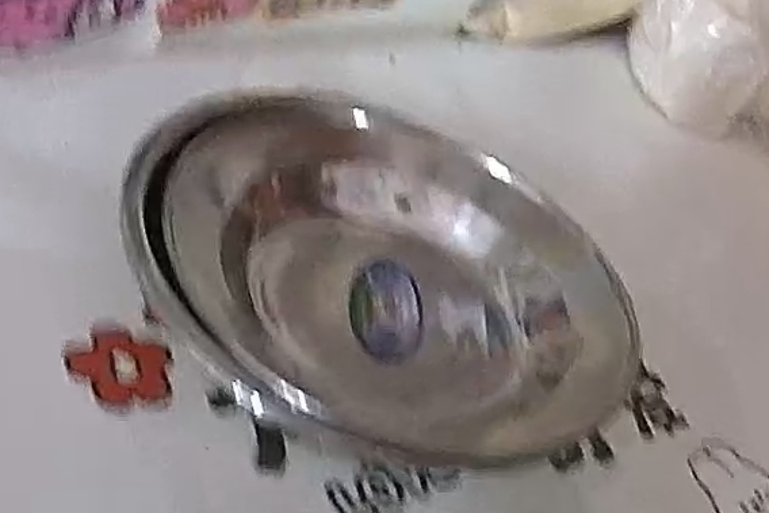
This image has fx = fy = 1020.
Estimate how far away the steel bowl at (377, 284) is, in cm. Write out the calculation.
Physical size: about 16.8 cm
Edge pixels: (123, 202), (639, 363)
Size in pixels = sqrt((639 - 123)^2 + (363 - 202)^2) = 541 px
Depth = focal length * physical size / size in pixels = 1020 * 16.8 / 541 = 31.7 cm
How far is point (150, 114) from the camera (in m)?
0.360
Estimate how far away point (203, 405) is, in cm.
28.2
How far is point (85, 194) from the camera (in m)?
0.318
